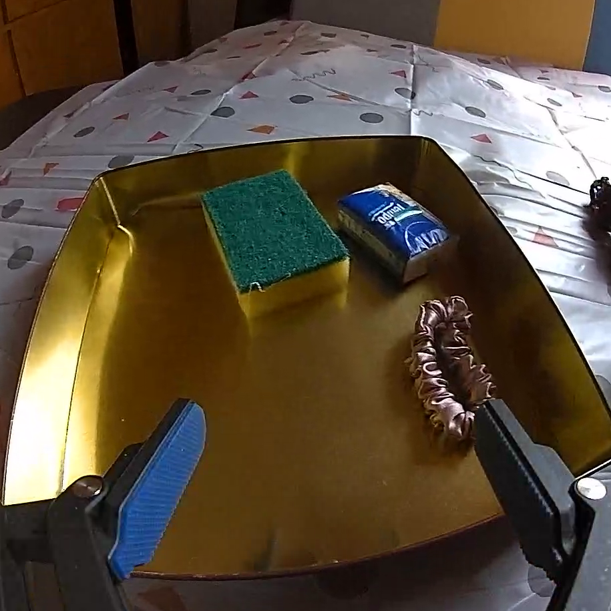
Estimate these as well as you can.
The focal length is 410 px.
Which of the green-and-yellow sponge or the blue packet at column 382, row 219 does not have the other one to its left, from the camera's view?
the green-and-yellow sponge
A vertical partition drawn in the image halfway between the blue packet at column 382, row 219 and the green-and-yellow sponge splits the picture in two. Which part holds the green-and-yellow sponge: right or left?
left
